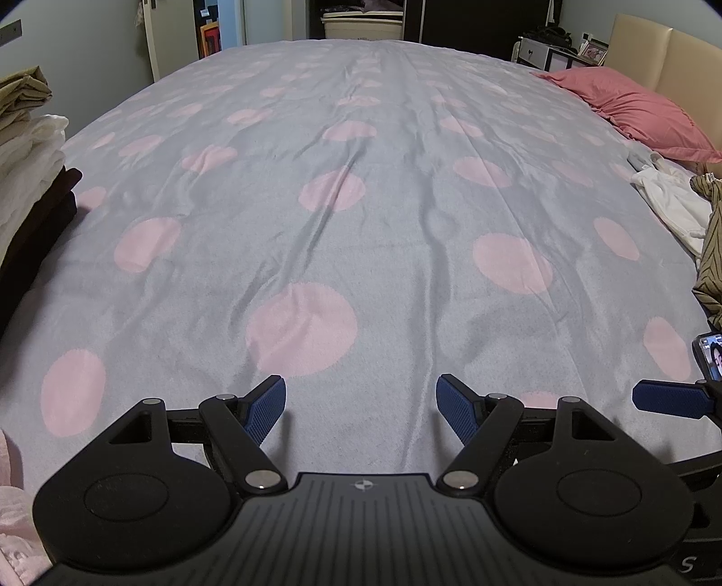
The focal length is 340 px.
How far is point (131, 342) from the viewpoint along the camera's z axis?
19.1 cm

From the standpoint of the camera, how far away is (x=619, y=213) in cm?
33.9

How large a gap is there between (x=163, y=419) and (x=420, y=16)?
98.57 inches

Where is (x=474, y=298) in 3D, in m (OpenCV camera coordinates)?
(0.077, -0.001, 0.228)

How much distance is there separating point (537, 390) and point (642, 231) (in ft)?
1.057

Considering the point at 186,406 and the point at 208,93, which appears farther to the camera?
the point at 208,93

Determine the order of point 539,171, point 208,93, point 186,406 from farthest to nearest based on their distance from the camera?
point 208,93 > point 539,171 > point 186,406

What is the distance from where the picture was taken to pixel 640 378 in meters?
0.188

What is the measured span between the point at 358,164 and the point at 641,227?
1.235 ft

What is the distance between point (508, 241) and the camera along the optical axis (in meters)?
0.271

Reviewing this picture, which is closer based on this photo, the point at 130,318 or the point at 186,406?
the point at 186,406

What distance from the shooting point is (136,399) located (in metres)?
0.166

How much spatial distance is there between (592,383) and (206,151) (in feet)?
1.528

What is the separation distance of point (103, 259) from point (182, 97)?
0.543 metres

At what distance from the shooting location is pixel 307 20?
1677 mm

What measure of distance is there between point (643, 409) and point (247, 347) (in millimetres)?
247

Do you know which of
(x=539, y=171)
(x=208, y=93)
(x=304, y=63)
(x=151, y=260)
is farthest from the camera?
(x=304, y=63)

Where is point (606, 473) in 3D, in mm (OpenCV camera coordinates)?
(51, 37, 51)

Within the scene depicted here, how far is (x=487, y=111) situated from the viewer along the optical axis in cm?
52.0

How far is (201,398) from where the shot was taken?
17.2 cm

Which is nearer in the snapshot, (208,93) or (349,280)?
(349,280)

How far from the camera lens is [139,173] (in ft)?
1.093

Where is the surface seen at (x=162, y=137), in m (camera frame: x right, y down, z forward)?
(-0.312, -0.252, 0.407)
